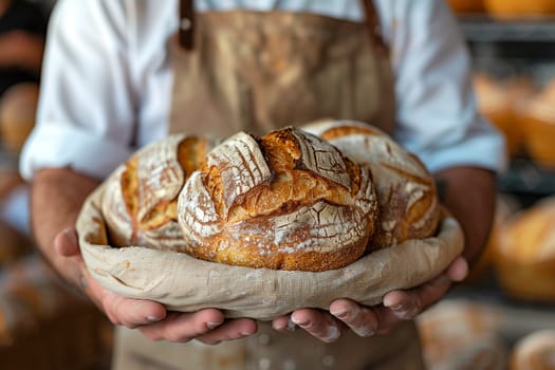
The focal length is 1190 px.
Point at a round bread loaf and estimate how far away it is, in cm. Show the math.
Pixel: (277, 203)
Endpoints: (178, 203), (376, 205)
Size in pixels = sqrt((376 - 178)^2 + (205 - 203)^2) = 198 px
True size ≈ 18.6 cm
Distance from the camera = focal length * true size / size in pixels = 1190 * 18.6 / 198 = 111.8 cm
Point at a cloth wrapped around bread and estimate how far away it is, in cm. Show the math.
Pixel: (261, 226)
Endpoints: (77, 223), (458, 226)
Size in pixels = sqrt((458 - 77)^2 + (226 - 223)^2) = 381 px
True size ≈ 35.8 cm
Distance from the camera = focal length * true size / size in pixels = 1190 * 35.8 / 381 = 111.8 cm
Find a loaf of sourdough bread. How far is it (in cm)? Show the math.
Pixel: (388, 181)
Endpoints: (343, 121), (429, 236)
Size in pixels = sqrt((429 - 343)^2 + (236 - 121)^2) = 144 px
True size ≈ 14.7 cm
Distance from the camera = focal length * true size / size in pixels = 1190 * 14.7 / 144 = 121.5 cm
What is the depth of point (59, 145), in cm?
144.7
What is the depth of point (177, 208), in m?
1.172
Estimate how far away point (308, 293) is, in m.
1.101
